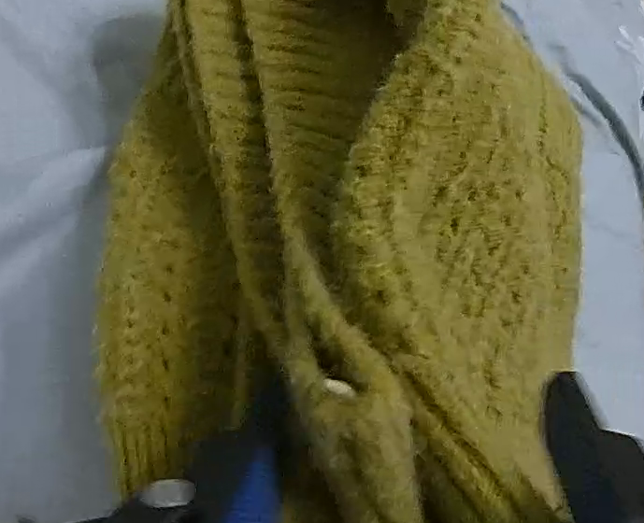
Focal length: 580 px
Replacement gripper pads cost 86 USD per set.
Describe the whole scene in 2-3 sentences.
A mustard or olive-green knit garment with a ribbed edge and a small pale button lies on a light, wrinkled surface. Dark gripper parts show at the bottom left and right, with a bit of blue at the bottom. A dark cord-like line runs along the upper right.

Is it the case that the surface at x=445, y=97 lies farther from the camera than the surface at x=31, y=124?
No

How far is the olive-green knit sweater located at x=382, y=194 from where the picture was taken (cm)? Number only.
11.4

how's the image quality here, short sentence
The image is somewhat soft and grainy, with fairly dim lighting.

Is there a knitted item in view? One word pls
Yes

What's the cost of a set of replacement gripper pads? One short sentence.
A set of replacement gripper pads costs 86 USD.

